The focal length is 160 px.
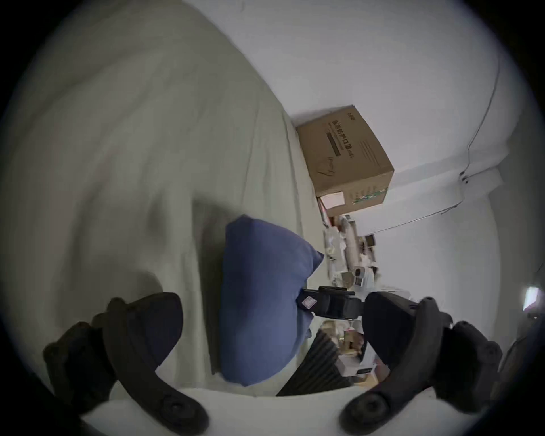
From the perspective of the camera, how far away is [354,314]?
0.709 ft

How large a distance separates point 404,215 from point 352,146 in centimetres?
261.1

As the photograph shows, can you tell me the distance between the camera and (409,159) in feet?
4.74

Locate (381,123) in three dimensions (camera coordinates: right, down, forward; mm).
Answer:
(941, -824, 1035)

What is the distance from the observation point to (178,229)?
4.51 inches

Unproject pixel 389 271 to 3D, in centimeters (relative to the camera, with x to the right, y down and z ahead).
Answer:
(233.2, 105.6, 257.4)

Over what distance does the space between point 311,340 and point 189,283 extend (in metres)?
0.37

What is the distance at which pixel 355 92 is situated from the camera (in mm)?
789

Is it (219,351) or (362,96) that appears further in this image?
(362,96)

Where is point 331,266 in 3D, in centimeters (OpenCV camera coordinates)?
(27.0, 22.3, 69.4)

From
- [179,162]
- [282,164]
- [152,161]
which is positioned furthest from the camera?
[282,164]

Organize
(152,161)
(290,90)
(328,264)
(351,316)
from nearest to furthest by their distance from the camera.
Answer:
1. (152,161)
2. (351,316)
3. (328,264)
4. (290,90)

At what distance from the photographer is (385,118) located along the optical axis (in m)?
0.97

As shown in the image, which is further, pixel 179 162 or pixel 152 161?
pixel 179 162

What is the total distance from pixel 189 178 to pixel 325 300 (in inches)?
10.18

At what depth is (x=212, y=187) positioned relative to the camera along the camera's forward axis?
0.16 m

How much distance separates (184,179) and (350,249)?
1391 mm

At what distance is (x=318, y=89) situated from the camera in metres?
0.79

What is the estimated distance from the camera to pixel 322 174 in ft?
2.97

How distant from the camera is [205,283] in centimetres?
12.1

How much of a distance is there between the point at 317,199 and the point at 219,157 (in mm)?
821

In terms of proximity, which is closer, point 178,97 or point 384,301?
point 384,301

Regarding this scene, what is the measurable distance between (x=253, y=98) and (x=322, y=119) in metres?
0.83
